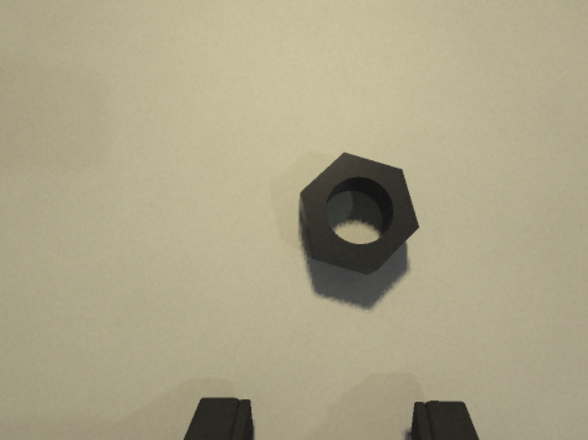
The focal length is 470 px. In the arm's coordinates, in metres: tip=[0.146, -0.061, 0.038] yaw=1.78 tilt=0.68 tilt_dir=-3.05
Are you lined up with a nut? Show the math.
Nut: pixel (371, 185)
Where the gripper would land if lowered straight down: (329, 409)
Gap right in the picture ≈ 0.009 m
Gap up in the picture ≈ 0.054 m
Picture right, in the arm's axes = (cos(yaw), sin(yaw)) = (cos(1.78), sin(1.78)) = (-0.208, 0.978)
Picture up, in the arm's axes = (-sin(yaw), cos(yaw)) = (-0.978, -0.208)
Move = gap right × picture right + gap up × picture up = 0.009 × (-0.208, 0.978) + 0.054 × (-0.978, -0.208) = (-0.055, -0.002) m
Goal = tip + move = (0.146, -0.061) + (-0.055, -0.002) = (0.091, -0.063) m
Length of the move = √((-0.055)² + (-0.002)²) = 0.055 m
Lined up (within 0.02 m)? 0.055 ≥ 0.02, so no
